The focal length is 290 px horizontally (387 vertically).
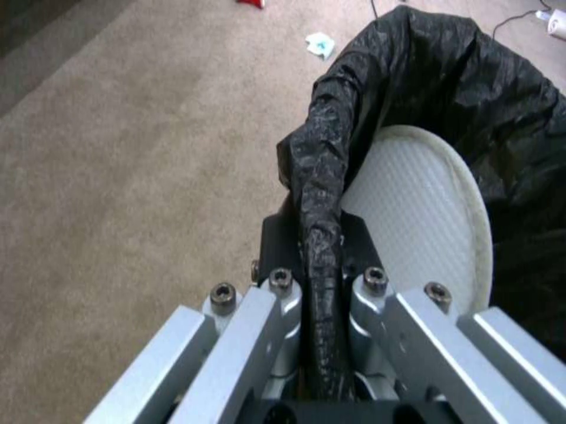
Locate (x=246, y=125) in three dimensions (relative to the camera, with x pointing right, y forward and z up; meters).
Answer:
(-0.097, 0.794, 0.179)

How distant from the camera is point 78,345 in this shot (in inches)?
18.67

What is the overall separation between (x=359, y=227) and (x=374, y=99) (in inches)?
2.37

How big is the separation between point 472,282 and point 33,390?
0.58 meters

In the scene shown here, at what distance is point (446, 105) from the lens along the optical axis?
0.17 meters

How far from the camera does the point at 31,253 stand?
52.3 centimetres

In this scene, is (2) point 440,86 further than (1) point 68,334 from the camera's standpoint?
No

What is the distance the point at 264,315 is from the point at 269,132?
0.75 meters

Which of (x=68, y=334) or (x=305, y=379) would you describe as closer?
(x=305, y=379)

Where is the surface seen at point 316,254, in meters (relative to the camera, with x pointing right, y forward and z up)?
(0.012, 0.098, -0.011)

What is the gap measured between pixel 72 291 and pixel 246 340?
0.58 m

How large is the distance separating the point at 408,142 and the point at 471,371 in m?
0.11

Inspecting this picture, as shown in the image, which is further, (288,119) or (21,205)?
(288,119)

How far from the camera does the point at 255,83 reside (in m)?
0.89

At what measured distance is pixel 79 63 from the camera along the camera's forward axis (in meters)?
0.77

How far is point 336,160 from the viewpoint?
118 millimetres

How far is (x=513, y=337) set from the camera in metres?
0.07

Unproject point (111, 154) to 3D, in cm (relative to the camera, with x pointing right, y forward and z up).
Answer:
(-39.0, 65.7, 9.8)

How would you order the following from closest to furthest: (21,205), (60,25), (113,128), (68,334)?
(68,334) < (21,205) < (113,128) < (60,25)

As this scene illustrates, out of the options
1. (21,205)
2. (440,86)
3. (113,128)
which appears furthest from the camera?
(113,128)

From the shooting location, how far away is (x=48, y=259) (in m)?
0.52

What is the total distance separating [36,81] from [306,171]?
2.897 feet

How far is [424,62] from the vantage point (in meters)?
0.16
